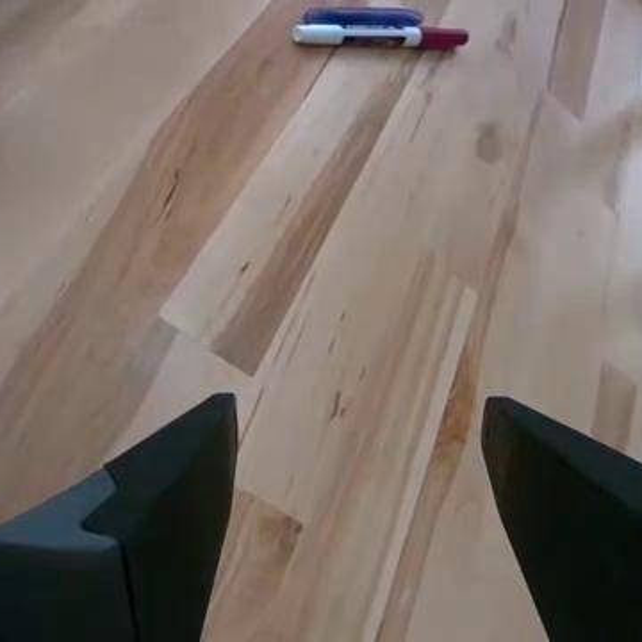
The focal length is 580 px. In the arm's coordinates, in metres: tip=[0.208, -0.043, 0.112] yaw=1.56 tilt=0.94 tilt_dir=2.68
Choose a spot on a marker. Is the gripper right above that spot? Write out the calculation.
Marker: pixel (311, 34)
Going straight down, the gripper lands at: (175, 512)
Gap right in the picture ≈ 0.040 m
Gap up in the picture ≈ 0.248 m
Picture right, in the arm's axes = (cos(yaw), sin(yaw)) = (cos(1.56), sin(1.56)) = (0.011, 1.000)
Picture up, in the arm's axes = (-sin(yaw), cos(yaw)) = (-1.000, 0.011)
Move = gap right × picture right + gap up × picture up = 0.040 × (0.011, 1.000) + 0.248 × (-1.000, 0.011) = (-0.248, 0.043) m
New position = tip + move = (0.208, -0.043) + (-0.248, 0.043) = (-0.040, 0.000) m
Distance to move = √((-0.248)² + 0.043²) = 0.252 m
Lined up (within 0.02 m)? 0.252 ≥ 0.02, so no
